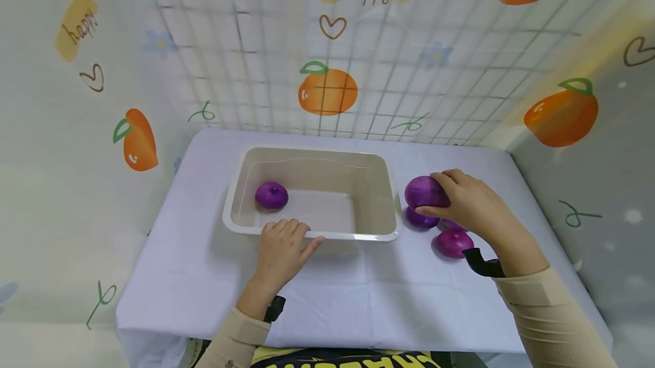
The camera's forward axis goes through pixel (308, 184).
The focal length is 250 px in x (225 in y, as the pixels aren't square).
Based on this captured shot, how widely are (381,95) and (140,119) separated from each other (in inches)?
23.32

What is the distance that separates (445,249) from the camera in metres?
0.571

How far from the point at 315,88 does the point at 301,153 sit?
20.3cm

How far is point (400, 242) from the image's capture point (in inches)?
23.87

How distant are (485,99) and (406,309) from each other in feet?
1.991

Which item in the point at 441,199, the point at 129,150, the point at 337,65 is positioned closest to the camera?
the point at 441,199

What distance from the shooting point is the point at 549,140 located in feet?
2.252

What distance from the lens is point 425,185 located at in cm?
40.7

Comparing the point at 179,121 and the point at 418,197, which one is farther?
the point at 179,121

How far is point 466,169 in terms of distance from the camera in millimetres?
745

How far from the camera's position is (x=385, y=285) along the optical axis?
1.809 feet

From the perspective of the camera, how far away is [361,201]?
2.101 ft

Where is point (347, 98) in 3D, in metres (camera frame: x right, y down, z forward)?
(0.106, -0.258, 0.685)

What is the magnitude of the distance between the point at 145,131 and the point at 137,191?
0.211 meters

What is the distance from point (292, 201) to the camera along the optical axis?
642mm

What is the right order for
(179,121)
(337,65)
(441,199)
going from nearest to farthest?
1. (441,199)
2. (337,65)
3. (179,121)

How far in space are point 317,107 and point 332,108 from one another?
4.2cm

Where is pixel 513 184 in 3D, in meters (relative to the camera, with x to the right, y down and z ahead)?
(0.585, -0.002, 0.724)

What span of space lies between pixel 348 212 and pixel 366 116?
0.319m

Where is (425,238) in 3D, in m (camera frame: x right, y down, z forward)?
(0.287, 0.145, 0.619)

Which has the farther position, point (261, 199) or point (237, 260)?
point (261, 199)

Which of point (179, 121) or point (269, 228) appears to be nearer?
point (269, 228)

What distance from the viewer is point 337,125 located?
2.563 ft
